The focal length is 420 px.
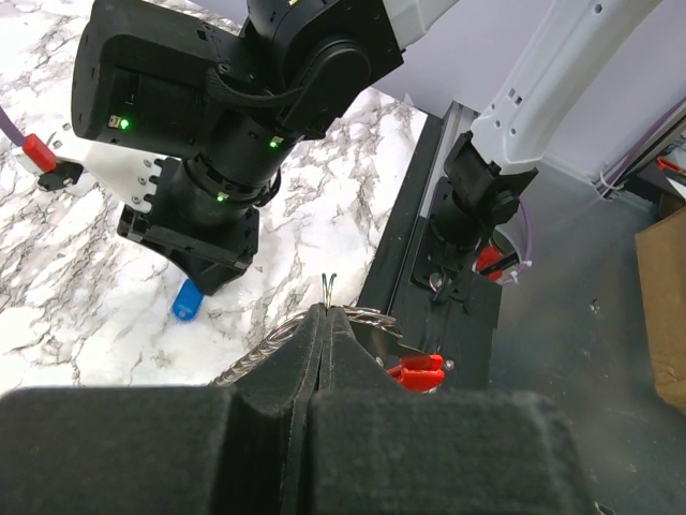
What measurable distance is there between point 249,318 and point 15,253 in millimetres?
216

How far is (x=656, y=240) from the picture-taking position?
59.6cm

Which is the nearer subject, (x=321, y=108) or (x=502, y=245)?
(x=321, y=108)

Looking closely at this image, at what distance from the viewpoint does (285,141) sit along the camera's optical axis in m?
0.26

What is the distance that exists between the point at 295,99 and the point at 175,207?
0.13 m

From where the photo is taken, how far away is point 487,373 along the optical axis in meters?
0.45

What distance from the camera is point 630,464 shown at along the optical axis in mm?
436

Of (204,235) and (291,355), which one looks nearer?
(291,355)

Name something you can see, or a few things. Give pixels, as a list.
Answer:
- curved red clip [417, 372]
- keyring [367, 318]

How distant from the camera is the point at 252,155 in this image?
0.26 meters

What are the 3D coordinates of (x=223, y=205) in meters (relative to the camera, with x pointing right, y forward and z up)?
(-0.085, 0.291, 0.040)

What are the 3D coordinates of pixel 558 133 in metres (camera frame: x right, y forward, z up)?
(0.350, 0.685, 0.212)

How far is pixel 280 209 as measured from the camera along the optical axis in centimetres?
49.3

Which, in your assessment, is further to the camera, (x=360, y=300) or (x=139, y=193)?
(x=360, y=300)

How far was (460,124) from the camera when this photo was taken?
707 mm

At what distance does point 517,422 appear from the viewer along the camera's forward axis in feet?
0.10

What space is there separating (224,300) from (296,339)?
0.32 metres

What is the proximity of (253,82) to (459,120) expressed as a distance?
563mm
